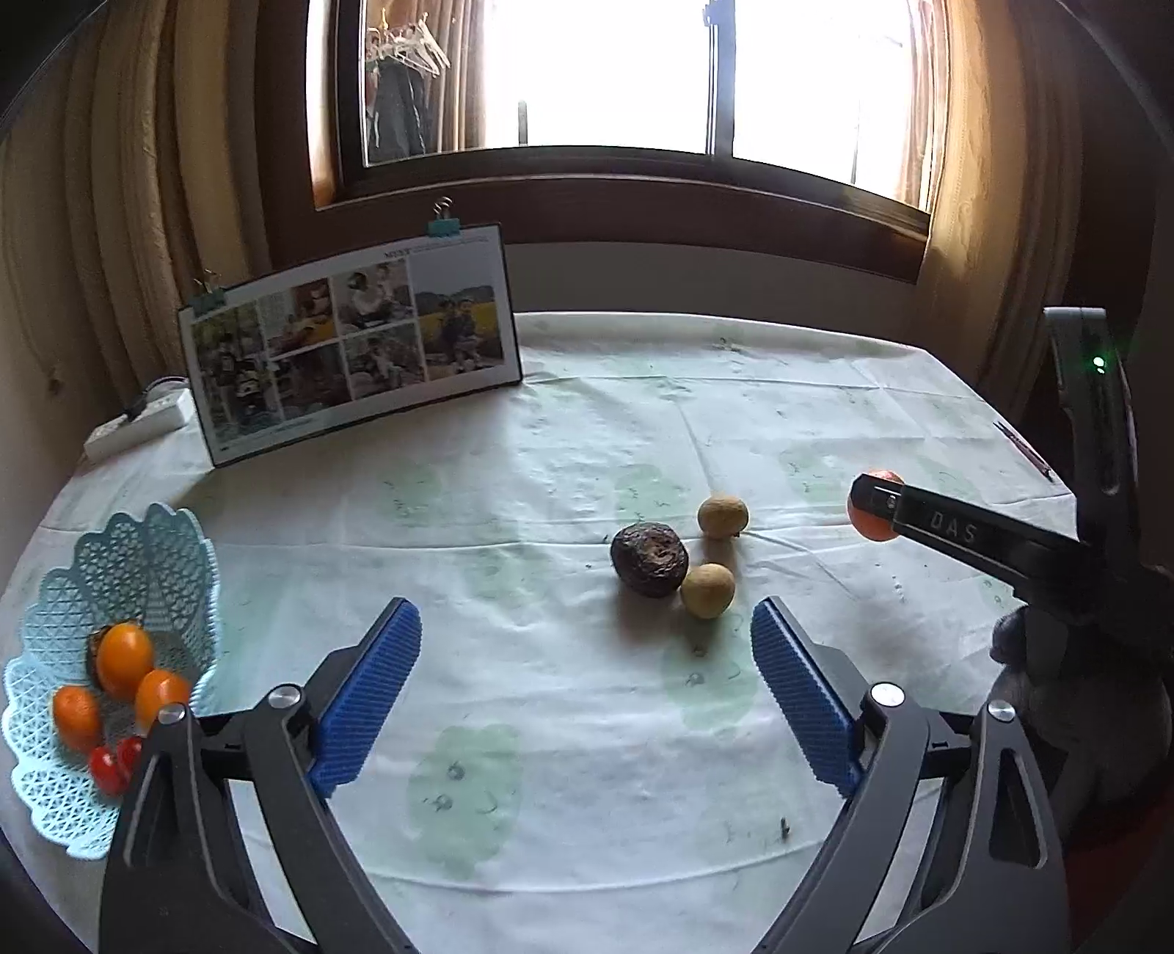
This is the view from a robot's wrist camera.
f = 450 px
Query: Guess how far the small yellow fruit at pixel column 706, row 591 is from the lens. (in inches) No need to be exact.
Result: Along the camera's viewing axis, the small yellow fruit at pixel column 706, row 591 is 8 in out.
